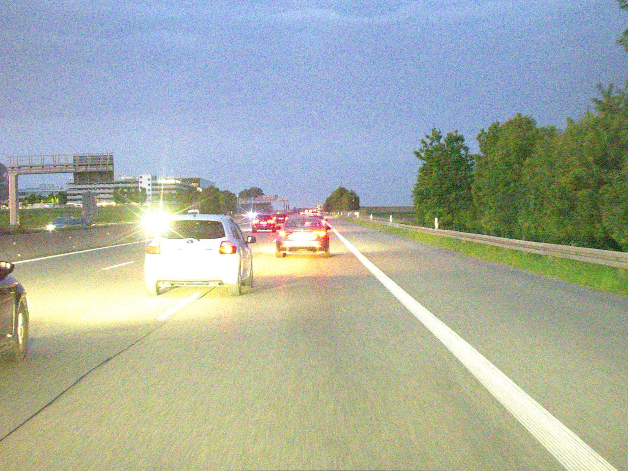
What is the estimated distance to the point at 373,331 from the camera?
1764cm

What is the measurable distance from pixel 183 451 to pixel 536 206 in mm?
44915

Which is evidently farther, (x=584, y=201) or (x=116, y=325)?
(x=584, y=201)

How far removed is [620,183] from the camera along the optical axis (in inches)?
1648

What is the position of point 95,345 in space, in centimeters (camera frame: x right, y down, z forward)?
(-253, 126, 1564)

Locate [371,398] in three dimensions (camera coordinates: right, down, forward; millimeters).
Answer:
(476, 1351, 11233)

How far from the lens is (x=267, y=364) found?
1377 cm

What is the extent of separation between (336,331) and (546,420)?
25.6ft

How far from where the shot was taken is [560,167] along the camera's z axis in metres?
48.1

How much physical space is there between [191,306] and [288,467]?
14.0 meters

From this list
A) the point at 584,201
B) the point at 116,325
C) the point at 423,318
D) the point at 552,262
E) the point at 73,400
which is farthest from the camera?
the point at 584,201

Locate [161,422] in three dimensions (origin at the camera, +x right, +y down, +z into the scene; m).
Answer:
(-1.12, 1.37, 9.93)

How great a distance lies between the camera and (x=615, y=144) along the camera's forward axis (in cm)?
4304

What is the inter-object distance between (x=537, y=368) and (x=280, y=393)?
123 inches

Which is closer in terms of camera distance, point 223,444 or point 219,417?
point 223,444

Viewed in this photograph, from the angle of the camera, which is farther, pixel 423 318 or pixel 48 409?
pixel 423 318

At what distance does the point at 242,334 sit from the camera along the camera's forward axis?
17.1 metres

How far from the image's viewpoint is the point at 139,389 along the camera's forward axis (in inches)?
460

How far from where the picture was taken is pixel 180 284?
75.0ft

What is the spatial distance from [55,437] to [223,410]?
170 centimetres

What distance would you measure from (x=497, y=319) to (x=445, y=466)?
11.6 m

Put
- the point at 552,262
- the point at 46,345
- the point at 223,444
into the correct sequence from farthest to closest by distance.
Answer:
the point at 552,262, the point at 46,345, the point at 223,444

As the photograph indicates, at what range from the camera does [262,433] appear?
30.8 ft
